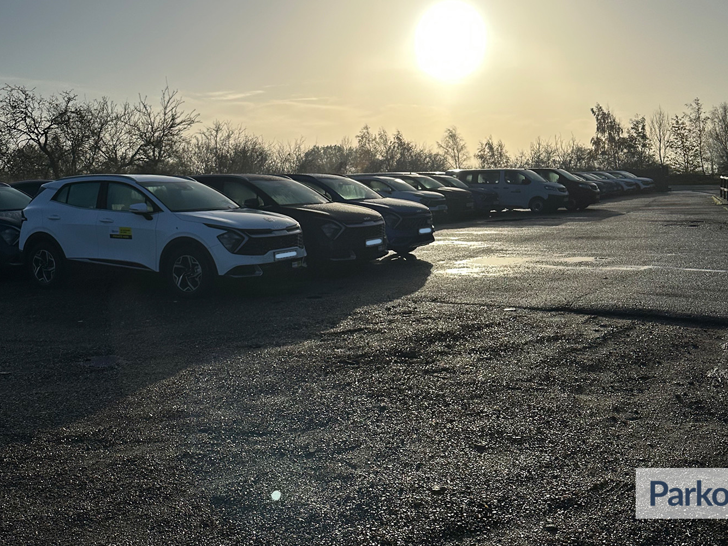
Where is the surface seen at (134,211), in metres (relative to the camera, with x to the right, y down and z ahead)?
(-3.24, -0.88, 10.57)

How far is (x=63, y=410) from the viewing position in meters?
5.50

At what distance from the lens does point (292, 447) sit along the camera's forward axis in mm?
4598

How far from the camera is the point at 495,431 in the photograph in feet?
15.7

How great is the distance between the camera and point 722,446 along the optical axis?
441 cm

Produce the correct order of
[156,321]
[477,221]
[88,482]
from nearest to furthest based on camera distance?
[88,482]
[156,321]
[477,221]

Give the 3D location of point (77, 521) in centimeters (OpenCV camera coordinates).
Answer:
(-141, 122, 368)

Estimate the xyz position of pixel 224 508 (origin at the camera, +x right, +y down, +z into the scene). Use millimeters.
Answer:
(-707, 1189, 3774)

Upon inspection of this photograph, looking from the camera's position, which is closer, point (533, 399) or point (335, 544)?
point (335, 544)

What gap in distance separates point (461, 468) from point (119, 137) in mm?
31815

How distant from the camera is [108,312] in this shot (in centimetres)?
961

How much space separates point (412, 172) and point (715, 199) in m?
19.1

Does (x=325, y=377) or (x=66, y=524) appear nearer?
(x=66, y=524)

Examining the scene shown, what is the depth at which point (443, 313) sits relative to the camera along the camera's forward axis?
347 inches

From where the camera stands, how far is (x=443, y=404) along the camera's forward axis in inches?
211

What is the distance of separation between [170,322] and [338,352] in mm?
2780

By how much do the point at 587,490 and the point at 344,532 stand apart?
132cm

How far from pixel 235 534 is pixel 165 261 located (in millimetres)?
7497

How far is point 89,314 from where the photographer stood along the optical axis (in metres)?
9.48

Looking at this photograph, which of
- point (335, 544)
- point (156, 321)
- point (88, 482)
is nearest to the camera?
point (335, 544)

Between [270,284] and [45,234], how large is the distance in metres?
3.50

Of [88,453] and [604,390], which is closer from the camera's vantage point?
[88,453]

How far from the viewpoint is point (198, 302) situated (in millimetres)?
10132
